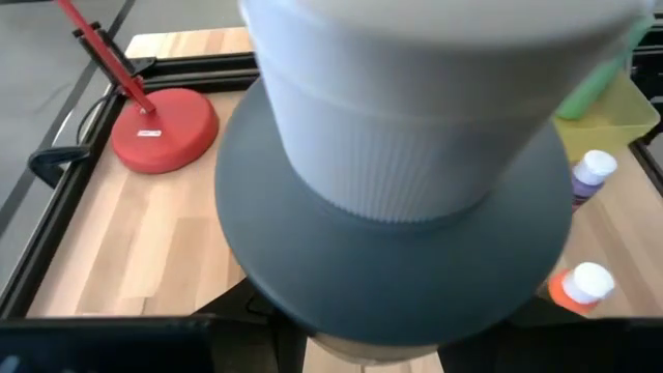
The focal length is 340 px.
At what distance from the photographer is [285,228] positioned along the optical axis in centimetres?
6.6

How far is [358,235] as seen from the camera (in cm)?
6.4

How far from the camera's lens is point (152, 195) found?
0.435 m

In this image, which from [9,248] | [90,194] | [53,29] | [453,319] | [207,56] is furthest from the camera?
[53,29]

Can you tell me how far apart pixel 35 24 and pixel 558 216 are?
10.680 ft

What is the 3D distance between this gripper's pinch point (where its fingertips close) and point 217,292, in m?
0.300

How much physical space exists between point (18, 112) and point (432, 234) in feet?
8.221

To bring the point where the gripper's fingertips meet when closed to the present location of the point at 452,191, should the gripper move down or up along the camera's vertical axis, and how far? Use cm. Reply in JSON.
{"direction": "up", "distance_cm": 1.9}

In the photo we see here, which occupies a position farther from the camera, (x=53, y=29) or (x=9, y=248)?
(x=53, y=29)

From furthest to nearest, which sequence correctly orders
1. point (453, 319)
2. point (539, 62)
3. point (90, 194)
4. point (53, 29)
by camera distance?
point (53, 29), point (90, 194), point (453, 319), point (539, 62)

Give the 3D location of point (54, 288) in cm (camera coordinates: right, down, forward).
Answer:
(-31.4, 11.1, 37.2)

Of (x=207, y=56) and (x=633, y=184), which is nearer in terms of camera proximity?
(x=633, y=184)

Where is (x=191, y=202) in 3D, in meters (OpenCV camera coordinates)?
(-0.182, 0.016, 0.426)

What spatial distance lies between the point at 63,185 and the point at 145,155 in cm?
10.8

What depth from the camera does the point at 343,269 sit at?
0.063 m

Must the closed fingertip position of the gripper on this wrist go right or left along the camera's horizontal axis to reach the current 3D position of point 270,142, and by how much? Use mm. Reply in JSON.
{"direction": "left", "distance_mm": 24}

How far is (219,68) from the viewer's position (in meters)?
0.554

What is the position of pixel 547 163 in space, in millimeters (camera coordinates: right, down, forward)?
(47, -6, 73)

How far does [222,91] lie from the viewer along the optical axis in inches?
21.11

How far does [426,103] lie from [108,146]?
0.564m

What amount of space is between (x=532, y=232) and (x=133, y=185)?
0.489m

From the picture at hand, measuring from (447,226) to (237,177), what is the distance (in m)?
0.045

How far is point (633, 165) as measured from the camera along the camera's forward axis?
1.375ft

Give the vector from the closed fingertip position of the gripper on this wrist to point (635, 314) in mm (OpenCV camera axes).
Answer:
(284, 103, 215)

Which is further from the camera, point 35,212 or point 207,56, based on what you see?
point 35,212

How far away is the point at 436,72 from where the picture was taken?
3.7 cm

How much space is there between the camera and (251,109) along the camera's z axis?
0.271ft
